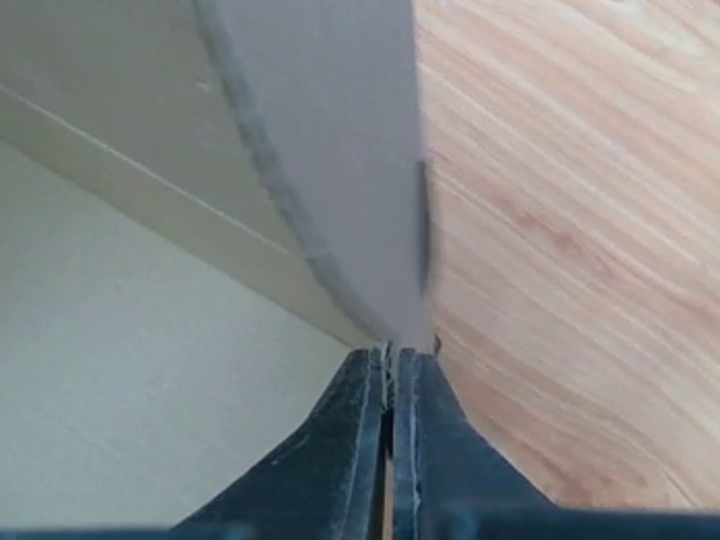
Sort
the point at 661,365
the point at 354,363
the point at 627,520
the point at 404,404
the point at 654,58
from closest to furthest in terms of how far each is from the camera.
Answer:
the point at 627,520
the point at 404,404
the point at 354,363
the point at 661,365
the point at 654,58

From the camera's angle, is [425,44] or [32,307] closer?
[32,307]

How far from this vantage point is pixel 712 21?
0.394 meters

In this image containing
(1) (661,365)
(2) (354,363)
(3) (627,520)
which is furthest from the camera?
(1) (661,365)

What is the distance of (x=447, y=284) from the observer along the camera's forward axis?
1.172 feet

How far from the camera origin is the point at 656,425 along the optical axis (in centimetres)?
33.3

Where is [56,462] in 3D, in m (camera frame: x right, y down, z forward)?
(-0.115, 0.073, 0.339)

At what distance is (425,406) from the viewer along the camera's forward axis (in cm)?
11.5

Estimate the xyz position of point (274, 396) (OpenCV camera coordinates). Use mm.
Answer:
(-33, 49, 344)

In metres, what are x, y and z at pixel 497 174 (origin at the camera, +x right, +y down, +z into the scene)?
(0.058, -0.040, 0.372)

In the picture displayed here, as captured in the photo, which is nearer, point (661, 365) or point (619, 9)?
point (661, 365)

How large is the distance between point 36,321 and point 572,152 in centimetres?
23.1

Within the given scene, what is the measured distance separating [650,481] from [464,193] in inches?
5.31

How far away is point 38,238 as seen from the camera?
0.372 metres

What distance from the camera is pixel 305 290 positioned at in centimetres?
33.0

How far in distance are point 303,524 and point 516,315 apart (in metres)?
0.280

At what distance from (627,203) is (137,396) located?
212mm

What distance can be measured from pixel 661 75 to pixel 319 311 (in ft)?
0.609

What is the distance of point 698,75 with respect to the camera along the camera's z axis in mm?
385

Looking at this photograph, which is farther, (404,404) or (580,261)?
(580,261)

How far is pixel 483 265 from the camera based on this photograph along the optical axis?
1.178 feet

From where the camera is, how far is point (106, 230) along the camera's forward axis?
0.372 meters
